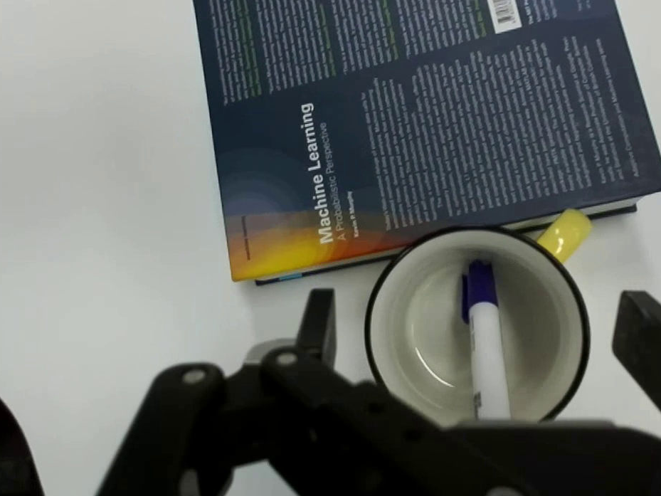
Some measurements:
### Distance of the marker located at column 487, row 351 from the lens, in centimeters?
approximately 23.5 centimeters

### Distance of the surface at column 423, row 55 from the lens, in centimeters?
approximately 29.1 centimeters

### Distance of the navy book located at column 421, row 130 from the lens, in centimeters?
approximately 28.5 centimeters

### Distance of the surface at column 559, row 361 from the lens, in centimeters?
approximately 22.3 centimeters

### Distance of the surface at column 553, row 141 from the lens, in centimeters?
approximately 26.5 centimeters

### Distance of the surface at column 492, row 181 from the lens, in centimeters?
approximately 27.1 centimeters

